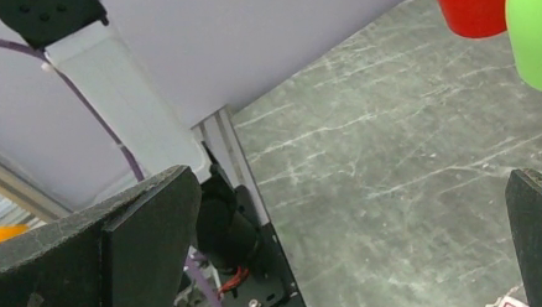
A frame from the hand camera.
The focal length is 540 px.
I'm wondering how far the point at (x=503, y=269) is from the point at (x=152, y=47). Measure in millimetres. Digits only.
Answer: 568
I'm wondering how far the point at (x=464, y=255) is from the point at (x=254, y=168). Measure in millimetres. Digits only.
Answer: 343
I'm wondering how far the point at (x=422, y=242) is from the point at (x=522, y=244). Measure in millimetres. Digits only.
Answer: 447
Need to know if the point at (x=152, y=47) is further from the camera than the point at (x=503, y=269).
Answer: Yep.
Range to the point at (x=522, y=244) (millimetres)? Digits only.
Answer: 126
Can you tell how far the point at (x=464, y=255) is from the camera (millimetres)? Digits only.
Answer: 521
